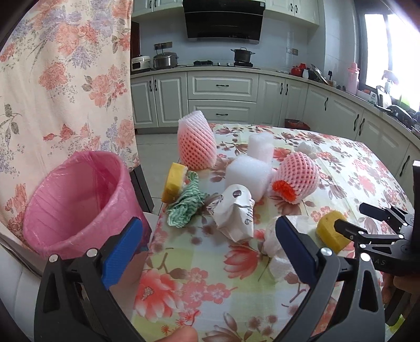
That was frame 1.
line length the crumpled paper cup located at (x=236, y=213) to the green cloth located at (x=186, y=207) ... 7.7 cm
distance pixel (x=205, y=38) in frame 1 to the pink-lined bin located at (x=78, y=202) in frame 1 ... 218.9 cm
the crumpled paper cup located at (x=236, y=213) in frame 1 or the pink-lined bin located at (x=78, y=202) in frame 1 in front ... the crumpled paper cup
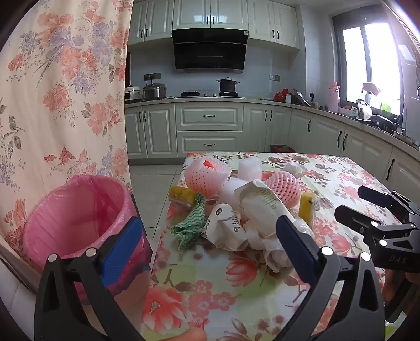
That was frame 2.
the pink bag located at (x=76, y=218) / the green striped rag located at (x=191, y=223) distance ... 29.6 cm
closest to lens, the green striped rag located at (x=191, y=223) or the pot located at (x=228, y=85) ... the green striped rag
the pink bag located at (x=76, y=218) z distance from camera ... 28.5 cm
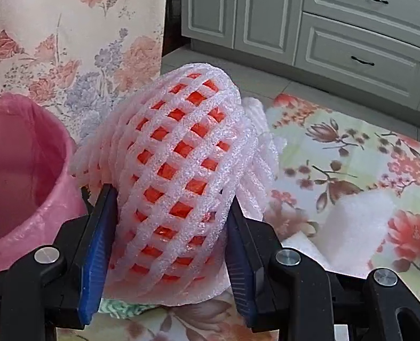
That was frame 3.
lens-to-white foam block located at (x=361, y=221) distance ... 24.9 cm
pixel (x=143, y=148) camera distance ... 10.4 cm
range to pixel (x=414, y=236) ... 32.1 cm
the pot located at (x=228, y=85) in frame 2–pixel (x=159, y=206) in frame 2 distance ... 151.3 cm
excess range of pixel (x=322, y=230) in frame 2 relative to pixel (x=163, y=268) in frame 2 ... 4.6 cm
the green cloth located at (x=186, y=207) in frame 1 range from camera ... 24.1 cm
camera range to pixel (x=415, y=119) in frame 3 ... 149.4 cm
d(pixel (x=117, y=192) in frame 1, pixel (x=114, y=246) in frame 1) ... 13.7 cm
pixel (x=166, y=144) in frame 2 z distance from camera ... 180.3 cm
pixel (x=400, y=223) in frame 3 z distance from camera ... 33.6 cm
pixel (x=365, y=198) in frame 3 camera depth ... 25.5 cm
